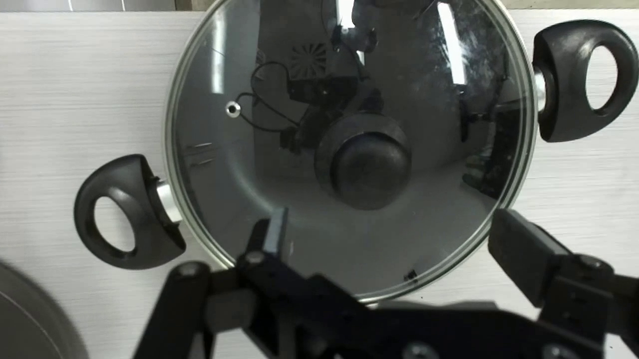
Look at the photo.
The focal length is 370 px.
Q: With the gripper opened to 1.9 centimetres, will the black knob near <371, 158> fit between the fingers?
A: No
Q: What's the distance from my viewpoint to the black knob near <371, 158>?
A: Around 20 centimetres
